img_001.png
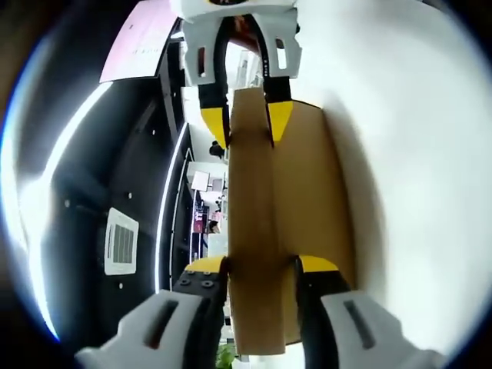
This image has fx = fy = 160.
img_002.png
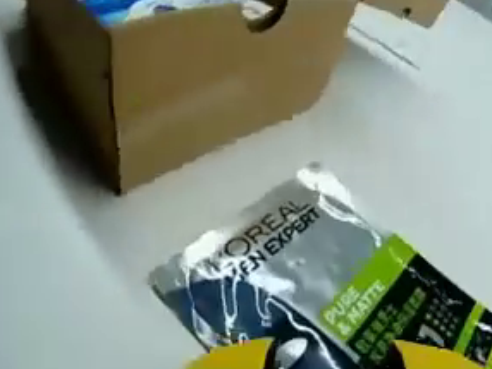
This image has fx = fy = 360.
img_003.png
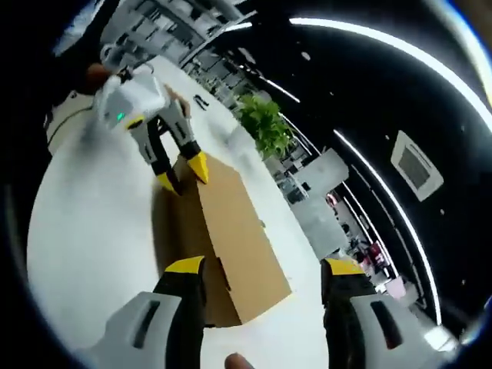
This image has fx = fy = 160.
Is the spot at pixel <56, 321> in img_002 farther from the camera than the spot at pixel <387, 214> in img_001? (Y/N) Y
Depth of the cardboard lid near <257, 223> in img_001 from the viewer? 13.1 centimetres
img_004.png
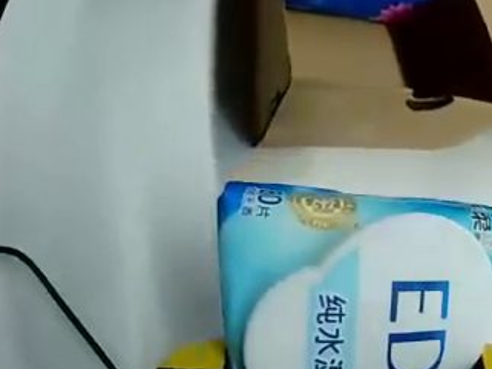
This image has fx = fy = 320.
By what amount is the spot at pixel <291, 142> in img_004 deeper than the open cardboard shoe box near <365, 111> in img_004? 5.2 centimetres
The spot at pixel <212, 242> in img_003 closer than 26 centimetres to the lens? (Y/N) Y
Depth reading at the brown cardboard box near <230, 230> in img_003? 22.3 centimetres
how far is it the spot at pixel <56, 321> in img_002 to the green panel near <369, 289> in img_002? 15.6 centimetres
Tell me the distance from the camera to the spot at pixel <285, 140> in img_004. 20.4 centimetres
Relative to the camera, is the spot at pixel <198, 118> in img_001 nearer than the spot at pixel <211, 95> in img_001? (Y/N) N
